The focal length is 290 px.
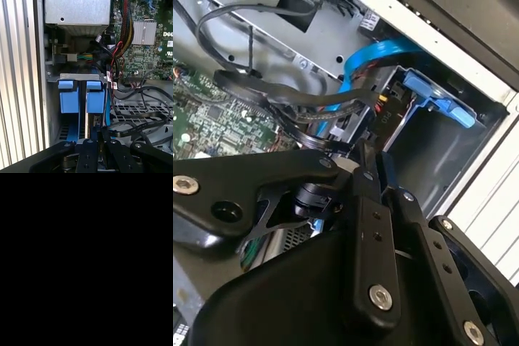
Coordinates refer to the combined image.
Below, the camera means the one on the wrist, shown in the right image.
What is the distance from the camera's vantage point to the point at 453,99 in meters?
0.167

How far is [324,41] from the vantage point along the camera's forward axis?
7.94 inches

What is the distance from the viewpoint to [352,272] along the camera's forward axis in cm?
7.1

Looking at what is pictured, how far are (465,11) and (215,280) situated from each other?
15.3 cm

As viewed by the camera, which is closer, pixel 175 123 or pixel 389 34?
pixel 389 34

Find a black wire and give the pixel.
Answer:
[300, 98]

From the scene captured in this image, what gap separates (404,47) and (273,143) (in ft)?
0.633

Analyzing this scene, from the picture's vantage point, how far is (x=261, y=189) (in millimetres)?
89

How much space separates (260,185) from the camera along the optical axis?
0.289 feet

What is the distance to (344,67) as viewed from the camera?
170 mm

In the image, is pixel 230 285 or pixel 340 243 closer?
pixel 230 285

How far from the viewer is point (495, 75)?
0.486 ft

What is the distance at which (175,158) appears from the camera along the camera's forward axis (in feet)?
0.996

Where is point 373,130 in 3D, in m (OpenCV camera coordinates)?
(0.016, -0.025, 0.167)

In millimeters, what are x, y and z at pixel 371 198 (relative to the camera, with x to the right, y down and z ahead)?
(10, 10, 110)

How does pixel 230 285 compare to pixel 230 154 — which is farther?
pixel 230 154

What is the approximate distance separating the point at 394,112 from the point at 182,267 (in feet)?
0.435

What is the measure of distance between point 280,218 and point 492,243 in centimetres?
37.0
